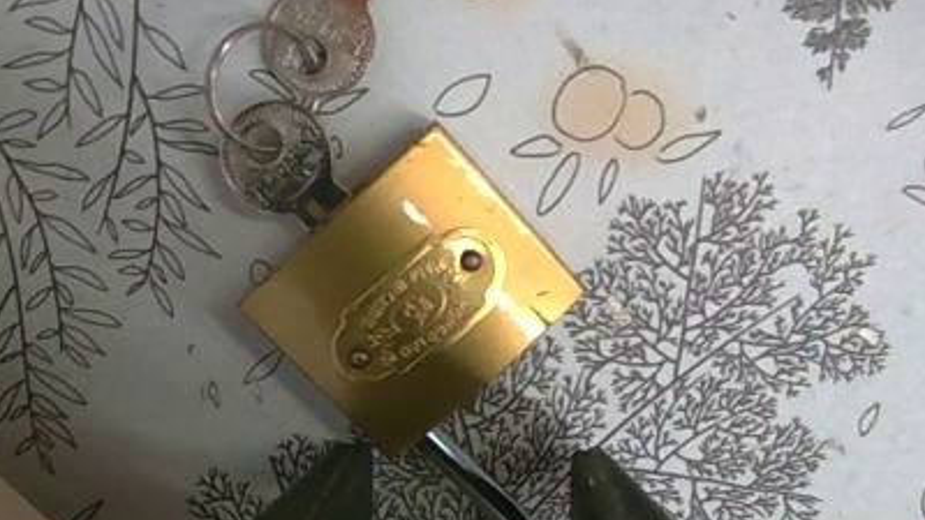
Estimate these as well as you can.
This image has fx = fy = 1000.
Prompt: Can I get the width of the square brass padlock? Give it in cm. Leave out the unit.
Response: 3.6

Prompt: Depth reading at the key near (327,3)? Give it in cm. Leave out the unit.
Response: 13.3

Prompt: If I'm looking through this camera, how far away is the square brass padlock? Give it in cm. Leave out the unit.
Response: 13.4

